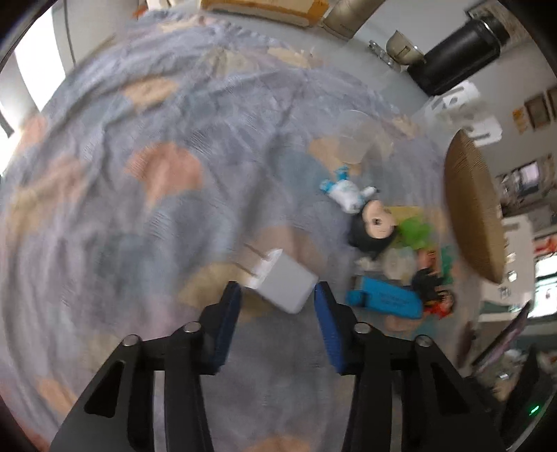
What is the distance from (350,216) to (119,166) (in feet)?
0.587

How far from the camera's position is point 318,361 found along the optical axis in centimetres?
13.3

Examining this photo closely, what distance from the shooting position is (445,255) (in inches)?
8.00

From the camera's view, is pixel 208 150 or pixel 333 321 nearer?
pixel 333 321

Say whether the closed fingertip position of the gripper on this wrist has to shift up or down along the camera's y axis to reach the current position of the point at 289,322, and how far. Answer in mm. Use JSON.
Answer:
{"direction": "down", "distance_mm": 25}

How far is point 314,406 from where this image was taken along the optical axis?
4.86 inches

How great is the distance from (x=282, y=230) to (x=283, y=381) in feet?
0.349

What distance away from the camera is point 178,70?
13.7 centimetres

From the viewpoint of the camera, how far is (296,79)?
18.4cm

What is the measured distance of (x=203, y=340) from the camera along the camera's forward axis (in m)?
0.071

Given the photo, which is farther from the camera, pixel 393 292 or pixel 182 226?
pixel 393 292

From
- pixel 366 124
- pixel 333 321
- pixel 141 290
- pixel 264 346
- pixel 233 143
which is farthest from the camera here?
pixel 366 124

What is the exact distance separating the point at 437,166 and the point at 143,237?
0.400 m

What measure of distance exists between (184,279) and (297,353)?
0.292ft

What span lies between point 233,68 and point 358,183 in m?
0.163

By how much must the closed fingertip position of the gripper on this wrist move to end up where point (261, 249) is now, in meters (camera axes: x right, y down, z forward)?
(-0.009, -0.024, 0.005)

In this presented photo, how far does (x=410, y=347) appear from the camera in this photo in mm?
64

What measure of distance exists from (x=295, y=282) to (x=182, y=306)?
6.6cm

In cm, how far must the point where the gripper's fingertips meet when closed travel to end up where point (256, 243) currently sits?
3.1

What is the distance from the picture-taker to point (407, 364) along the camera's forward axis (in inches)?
2.35

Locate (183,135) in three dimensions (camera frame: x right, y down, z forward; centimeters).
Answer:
(-6.5, -6.9, 13.0)

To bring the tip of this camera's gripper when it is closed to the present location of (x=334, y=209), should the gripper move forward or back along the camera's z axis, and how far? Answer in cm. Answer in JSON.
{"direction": "forward", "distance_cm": 3.4}

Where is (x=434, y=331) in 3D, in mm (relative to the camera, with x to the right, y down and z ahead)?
(198, 124, 192)

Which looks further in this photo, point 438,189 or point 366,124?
point 438,189

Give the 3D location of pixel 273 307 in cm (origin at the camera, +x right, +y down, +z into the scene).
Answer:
(-0.2, 4.8, 13.1)

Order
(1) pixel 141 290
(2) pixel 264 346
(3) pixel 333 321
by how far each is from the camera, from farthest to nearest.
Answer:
(2) pixel 264 346, (1) pixel 141 290, (3) pixel 333 321

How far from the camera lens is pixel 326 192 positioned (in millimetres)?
163
